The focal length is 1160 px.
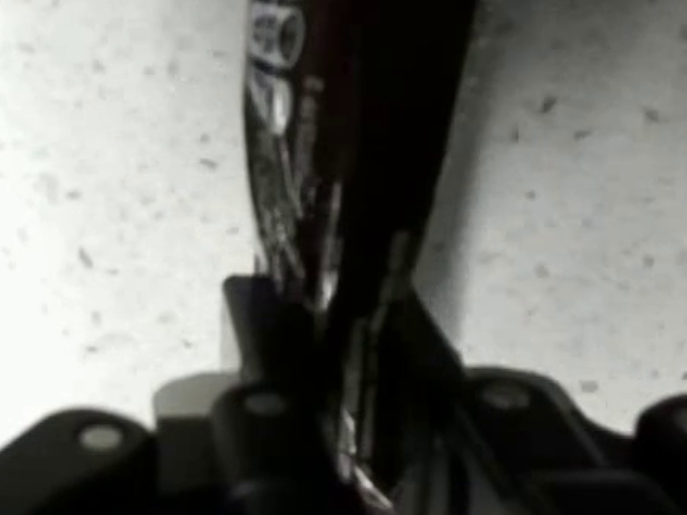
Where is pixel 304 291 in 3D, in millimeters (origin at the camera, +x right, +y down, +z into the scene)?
(-5, 4, 149)

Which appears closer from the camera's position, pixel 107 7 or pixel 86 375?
pixel 107 7

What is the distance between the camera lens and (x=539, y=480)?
0.112 meters

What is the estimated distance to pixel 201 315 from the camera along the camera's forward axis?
0.684 ft

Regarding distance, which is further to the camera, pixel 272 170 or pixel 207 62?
pixel 207 62

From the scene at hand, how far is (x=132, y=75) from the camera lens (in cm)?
18.3

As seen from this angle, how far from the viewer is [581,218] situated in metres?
0.203

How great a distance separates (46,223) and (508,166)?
3.05 inches

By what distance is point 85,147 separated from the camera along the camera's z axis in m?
0.189

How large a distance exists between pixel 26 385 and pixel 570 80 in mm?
110

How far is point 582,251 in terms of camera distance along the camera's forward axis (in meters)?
0.206

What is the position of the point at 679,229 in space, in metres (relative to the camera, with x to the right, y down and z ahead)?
(0.053, -0.005, 0.205)

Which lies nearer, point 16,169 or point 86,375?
point 16,169

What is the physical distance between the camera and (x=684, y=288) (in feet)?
0.693

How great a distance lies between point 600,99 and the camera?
0.192 meters

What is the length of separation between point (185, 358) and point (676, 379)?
0.087 m

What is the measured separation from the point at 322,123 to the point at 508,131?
0.198ft

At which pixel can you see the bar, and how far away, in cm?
(377, 0), 13.4 cm
